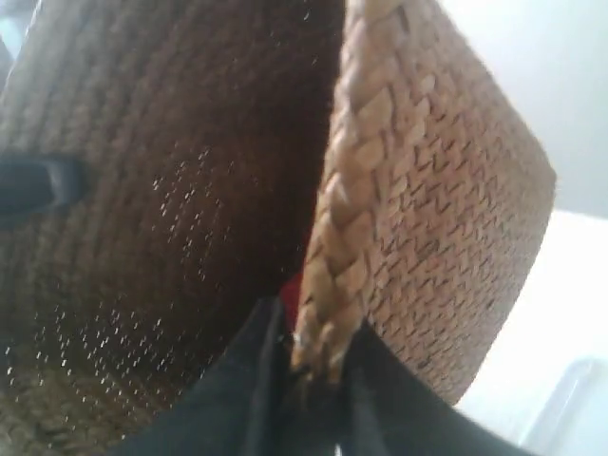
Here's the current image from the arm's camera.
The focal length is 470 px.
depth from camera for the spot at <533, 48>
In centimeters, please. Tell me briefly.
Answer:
From the viewpoint of this photo, the spot at <533, 48> is 76.5 cm away.
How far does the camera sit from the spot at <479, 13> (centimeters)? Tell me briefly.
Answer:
The spot at <479, 13> lies at roughly 79.9 cm from the camera.
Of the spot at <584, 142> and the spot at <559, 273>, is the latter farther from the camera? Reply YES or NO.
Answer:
NO
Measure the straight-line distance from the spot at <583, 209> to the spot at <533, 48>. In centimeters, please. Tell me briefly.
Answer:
The spot at <533, 48> lies at a distance from the spot at <583, 209> of about 27.1 cm.
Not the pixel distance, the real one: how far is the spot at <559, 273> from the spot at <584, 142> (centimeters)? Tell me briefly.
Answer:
Measured point to point, the spot at <559, 273> and the spot at <584, 142> are 30.7 cm apart.
